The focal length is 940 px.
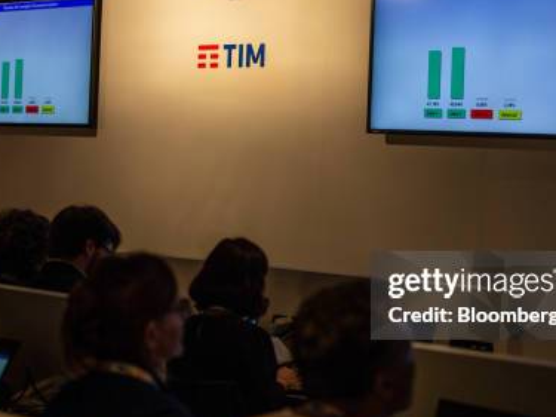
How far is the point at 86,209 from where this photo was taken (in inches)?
130

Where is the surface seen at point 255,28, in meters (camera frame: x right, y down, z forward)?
(-0.11, -0.91, 4.72)

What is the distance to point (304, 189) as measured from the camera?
458cm

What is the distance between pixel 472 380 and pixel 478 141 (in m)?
2.21

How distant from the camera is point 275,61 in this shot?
15.3 feet

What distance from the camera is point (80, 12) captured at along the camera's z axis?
17.2 feet

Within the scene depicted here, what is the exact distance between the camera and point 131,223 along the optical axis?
16.9 ft

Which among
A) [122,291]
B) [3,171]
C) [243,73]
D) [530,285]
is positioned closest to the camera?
[122,291]

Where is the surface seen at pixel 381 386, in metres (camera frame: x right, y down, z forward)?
(0.17, 0.29, 1.54)

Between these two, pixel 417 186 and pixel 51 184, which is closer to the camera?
pixel 417 186

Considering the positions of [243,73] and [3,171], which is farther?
[3,171]

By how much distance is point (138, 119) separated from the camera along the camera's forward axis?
5120mm

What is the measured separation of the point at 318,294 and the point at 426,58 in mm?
2729

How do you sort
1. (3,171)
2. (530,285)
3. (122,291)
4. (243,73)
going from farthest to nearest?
(3,171), (243,73), (530,285), (122,291)

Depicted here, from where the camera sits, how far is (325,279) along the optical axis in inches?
180

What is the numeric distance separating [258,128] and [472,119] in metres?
1.15

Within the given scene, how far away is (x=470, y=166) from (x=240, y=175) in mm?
1228

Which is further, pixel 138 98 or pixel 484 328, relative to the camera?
pixel 138 98

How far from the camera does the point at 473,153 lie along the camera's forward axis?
4.14 m

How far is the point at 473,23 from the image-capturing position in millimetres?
4064

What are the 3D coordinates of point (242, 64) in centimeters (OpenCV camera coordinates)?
(-18, -73, 476)

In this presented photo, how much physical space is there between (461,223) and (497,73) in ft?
2.23

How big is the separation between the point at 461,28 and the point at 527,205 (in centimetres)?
82
